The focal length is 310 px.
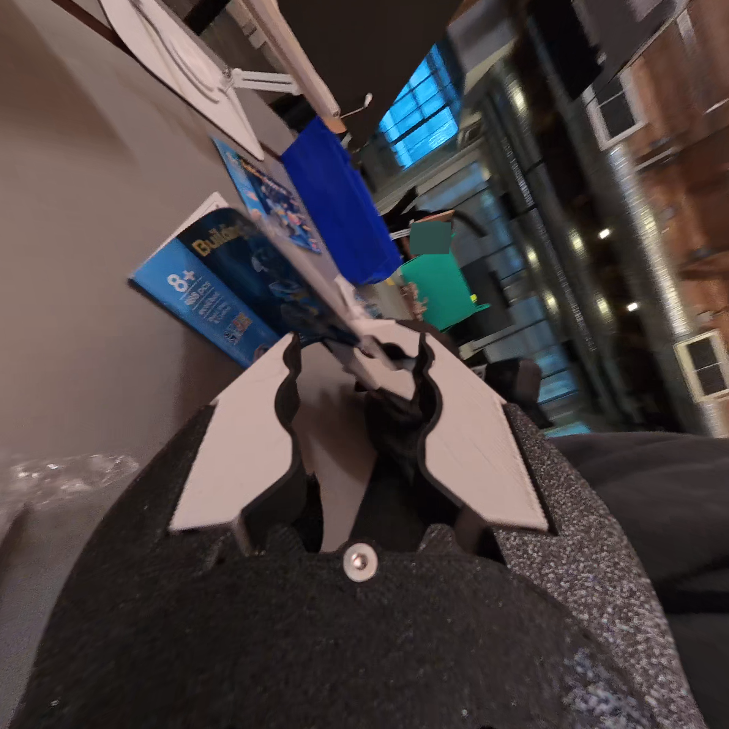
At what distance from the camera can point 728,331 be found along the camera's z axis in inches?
132.65

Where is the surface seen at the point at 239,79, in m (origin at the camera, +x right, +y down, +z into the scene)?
(-0.186, -0.421, 0.452)

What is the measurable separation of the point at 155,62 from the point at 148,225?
0.249 meters

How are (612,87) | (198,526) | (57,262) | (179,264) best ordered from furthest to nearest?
(612,87), (179,264), (57,262), (198,526)

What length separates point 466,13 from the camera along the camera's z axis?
4.317 meters

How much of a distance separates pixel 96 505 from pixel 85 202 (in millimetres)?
181

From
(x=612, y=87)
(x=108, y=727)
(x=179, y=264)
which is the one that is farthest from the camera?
(x=612, y=87)

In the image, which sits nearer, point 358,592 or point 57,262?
point 358,592

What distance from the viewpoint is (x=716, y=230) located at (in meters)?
3.086

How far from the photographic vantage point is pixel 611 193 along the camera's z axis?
3.009 m

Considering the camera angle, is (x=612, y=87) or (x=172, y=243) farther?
(x=612, y=87)

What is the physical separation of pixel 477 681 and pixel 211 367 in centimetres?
22.5

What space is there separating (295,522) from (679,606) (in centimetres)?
28.7

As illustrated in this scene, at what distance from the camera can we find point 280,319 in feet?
0.767

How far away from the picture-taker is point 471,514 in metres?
0.064

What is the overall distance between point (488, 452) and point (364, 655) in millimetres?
50

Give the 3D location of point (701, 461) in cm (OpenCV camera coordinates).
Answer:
(36.1, 10.4, 32.8)

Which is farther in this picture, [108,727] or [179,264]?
[179,264]

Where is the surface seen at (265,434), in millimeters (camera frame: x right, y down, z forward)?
(-26, 18, 81)

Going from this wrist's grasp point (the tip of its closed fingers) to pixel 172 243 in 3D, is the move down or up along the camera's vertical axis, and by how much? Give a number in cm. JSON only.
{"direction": "up", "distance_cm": 7.1}

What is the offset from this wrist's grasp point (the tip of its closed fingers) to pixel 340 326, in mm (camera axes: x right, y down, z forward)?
(-17, -12, 60)

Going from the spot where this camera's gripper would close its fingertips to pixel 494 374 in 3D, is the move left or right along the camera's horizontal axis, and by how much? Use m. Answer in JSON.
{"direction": "right", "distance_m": 0.116}

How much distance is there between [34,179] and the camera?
0.554 feet

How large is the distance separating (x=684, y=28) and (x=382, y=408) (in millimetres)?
3835

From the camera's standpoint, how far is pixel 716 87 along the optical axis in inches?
98.45

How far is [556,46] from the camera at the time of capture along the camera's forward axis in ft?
2.283

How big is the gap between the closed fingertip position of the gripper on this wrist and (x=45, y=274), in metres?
0.164
